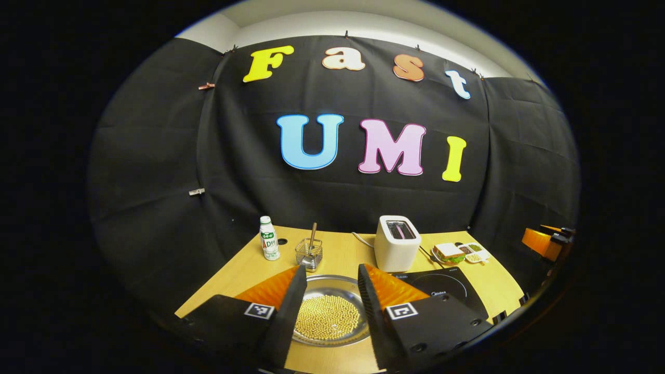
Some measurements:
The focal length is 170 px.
Measure how far the white toaster at (396, 241) and pixel (452, 204) are from each other. A rough figure will do. -> about 68 centimetres
What distance separates the small bottle at (268, 238) from the camera? A rough figure will do. -> about 53 centimetres
Work out which of pixel (462, 163) and the pot at (328, 316) is closer to the camera. -> the pot at (328, 316)
Could you estimate how far pixel (364, 99) is from the camera? A rough figure will do. -> about 73 centimetres
Please give distance of the pot at (328, 316) from the black induction cooktop at (446, 289). A rough figure will do. -> about 36 centimetres
I need to know if the white toaster at (396, 241) is closer than 20 centimetres to the camera. -> no
Pixel (332, 215): less than 50 centimetres from camera? -> no
depth from camera for the black induction cooktop at (446, 289)
A rough figure will do. -> about 34 centimetres
